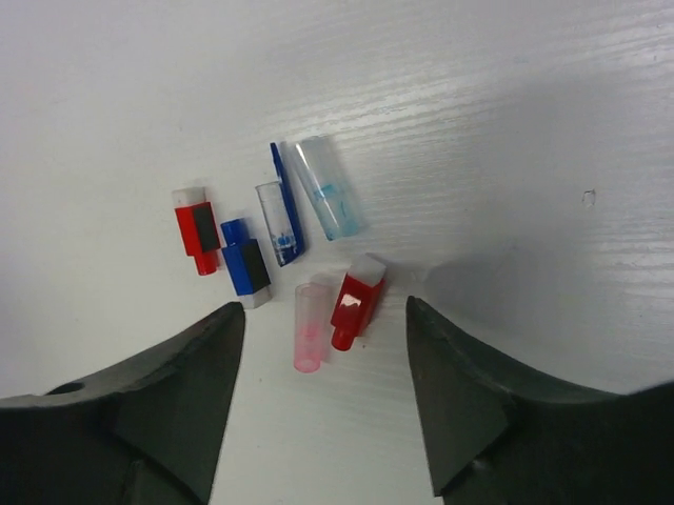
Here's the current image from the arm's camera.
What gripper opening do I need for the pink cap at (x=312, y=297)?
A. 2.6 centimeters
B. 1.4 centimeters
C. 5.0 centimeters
B. 1.4 centimeters
